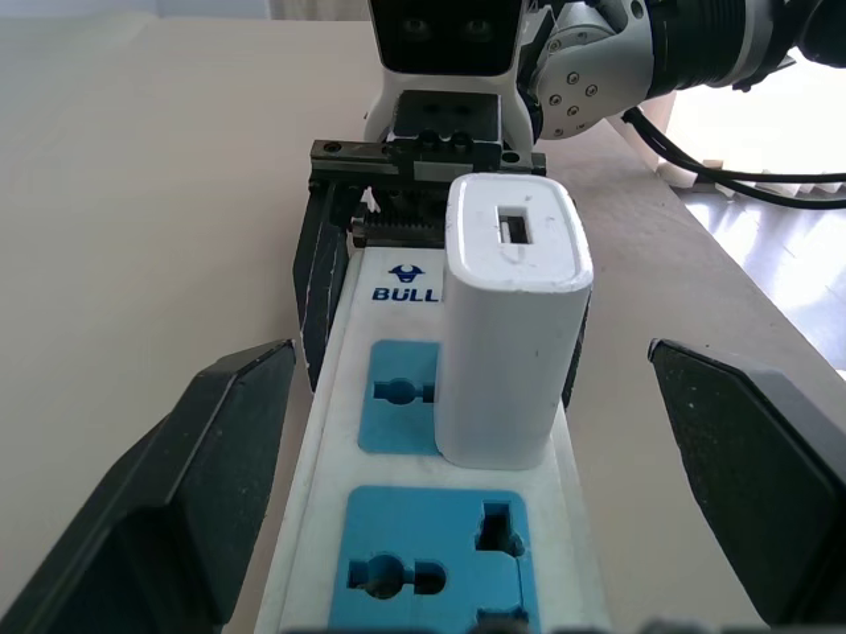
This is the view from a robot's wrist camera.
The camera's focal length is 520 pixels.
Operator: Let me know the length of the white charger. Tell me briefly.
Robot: It measures roughly 6.0 centimetres.
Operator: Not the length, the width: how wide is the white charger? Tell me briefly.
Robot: My estimate is 2.3 centimetres.
